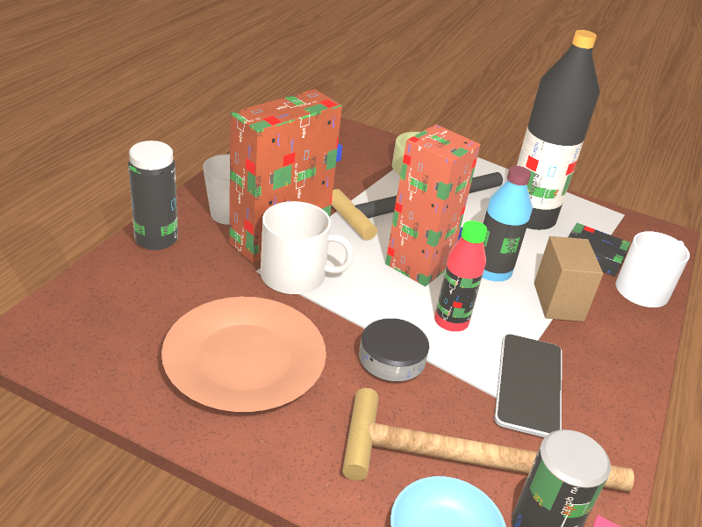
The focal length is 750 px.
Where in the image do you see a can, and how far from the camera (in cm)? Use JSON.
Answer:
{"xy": [562, 481], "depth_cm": 67.9}

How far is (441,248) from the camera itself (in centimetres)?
104.6

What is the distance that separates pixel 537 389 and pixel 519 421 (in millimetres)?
62

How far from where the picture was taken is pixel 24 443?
1547 millimetres

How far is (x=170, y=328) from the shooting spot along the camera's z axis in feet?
3.037

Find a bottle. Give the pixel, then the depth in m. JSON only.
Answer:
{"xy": [462, 278], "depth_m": 0.942}

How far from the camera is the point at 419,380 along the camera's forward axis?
0.922 meters

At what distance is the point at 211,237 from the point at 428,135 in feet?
1.176

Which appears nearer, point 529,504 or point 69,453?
point 529,504

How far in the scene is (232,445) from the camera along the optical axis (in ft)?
2.671

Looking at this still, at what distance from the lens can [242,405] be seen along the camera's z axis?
2.767 ft

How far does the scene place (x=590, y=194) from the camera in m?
2.611

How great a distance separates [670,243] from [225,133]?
188.1 cm

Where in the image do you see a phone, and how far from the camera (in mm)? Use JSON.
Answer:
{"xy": [529, 386], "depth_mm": 920}

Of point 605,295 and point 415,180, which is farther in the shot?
point 605,295

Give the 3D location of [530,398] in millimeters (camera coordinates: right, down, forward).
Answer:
(217, 163, 903)

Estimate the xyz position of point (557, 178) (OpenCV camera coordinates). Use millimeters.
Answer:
(321, -131, 1157)

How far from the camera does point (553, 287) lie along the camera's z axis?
101.5 cm

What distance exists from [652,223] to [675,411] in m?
0.748
